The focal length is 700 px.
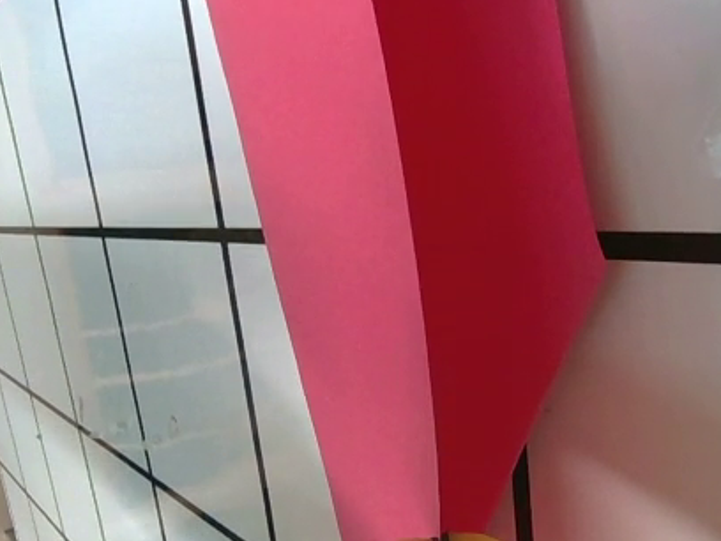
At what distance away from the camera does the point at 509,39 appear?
87 millimetres

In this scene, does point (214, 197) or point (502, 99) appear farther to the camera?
point (214, 197)

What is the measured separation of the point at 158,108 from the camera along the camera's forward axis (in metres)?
0.209

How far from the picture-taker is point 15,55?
314mm

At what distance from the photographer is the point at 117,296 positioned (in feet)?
0.896

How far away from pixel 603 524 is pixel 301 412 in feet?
0.293

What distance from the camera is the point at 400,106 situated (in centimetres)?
8.7

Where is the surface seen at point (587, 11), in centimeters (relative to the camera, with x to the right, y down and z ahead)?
(3.0, -3.5, 9.3)

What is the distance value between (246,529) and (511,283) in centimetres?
16.4

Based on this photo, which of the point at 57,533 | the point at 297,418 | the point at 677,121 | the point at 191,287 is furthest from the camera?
the point at 57,533

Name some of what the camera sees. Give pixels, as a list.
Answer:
- paper (393, 154)

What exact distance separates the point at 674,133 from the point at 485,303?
0.032 metres

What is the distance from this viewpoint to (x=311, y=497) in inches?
7.13

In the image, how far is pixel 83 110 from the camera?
0.260 metres

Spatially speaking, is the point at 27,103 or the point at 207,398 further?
the point at 27,103

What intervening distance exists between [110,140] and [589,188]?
191 millimetres

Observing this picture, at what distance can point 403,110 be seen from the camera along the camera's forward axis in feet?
0.284

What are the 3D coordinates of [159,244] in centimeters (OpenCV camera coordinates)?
(-6.3, -0.8, 22.9)
